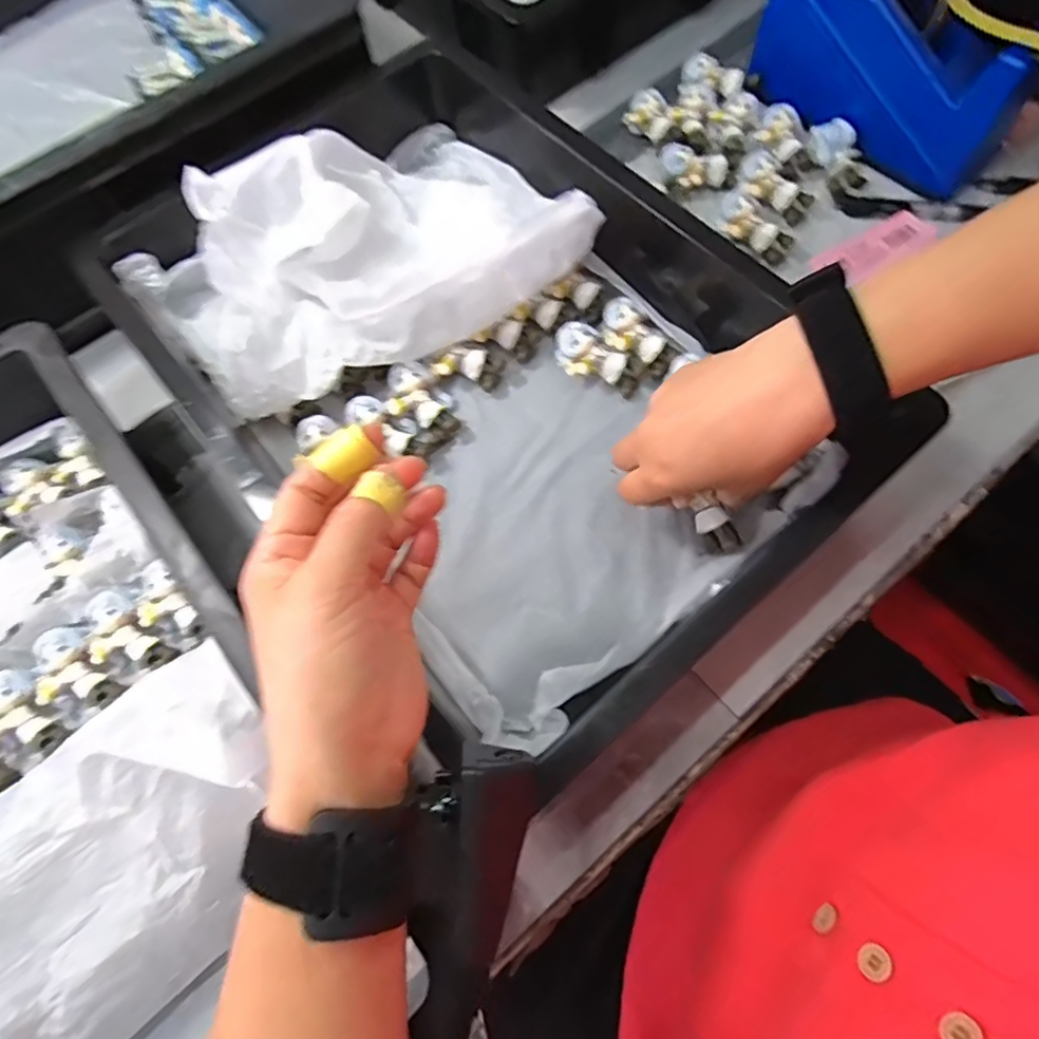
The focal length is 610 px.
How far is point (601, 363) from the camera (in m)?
0.418
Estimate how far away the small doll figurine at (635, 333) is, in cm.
43.2
